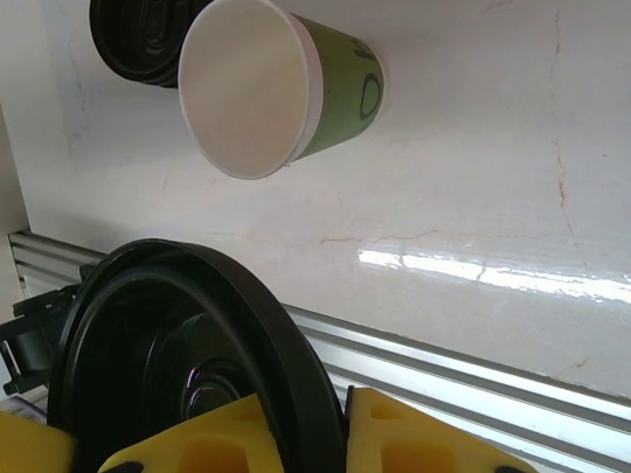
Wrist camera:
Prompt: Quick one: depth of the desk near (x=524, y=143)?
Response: 0.262 meters

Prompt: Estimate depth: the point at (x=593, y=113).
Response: 0.240 meters

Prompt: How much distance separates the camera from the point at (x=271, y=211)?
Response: 0.384 meters

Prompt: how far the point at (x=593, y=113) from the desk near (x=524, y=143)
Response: 0.036 meters

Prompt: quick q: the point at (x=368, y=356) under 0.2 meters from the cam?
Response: No

